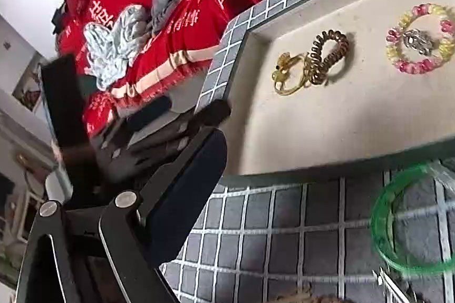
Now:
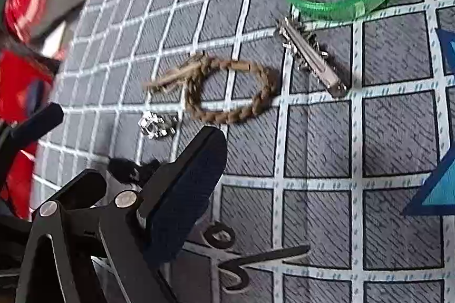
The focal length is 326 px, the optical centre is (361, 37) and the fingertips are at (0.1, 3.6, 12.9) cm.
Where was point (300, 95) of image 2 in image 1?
out of view
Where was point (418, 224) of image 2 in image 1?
out of view
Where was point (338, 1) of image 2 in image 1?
[430, 262]
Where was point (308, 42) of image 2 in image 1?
[406, 295]
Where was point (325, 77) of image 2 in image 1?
out of view
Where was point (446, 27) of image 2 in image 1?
out of view
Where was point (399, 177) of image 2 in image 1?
out of view
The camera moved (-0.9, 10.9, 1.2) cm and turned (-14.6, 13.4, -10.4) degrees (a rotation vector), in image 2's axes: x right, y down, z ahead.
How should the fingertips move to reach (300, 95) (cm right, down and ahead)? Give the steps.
Same point in image 1: out of view, so can't triangulate
Depth by eye ≈ 16.1 cm
Right of the camera = (x − centre x) × depth ÷ focal length = (300 − 361) × 16.1 ÷ 326 = -3.0 cm
Down from the camera = (y − centre y) × depth ÷ focal length = (95 − 37) × 16.1 ÷ 326 = 2.9 cm
From the fingertips = (right, down, depth) − fingertips = (-3.0, 2.9, 16.1) − (0.1, 3.6, 12.9) = (-3.1, -0.7, 3.2) cm
Between the fingers? no
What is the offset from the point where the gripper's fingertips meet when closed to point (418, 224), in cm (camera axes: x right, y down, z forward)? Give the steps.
Same point in image 1: out of view, so can't triangulate
Depth by eye ≈ 11.7 cm
Right of the camera ≈ 2.3 cm
Down from the camera ≈ 7.7 cm
From the fingertips = (right, down, depth) − fingertips = (2.3, 7.7, 11.7) − (0.1, 3.6, 12.9) = (2.2, 4.1, -1.2) cm
Between the fingers? no
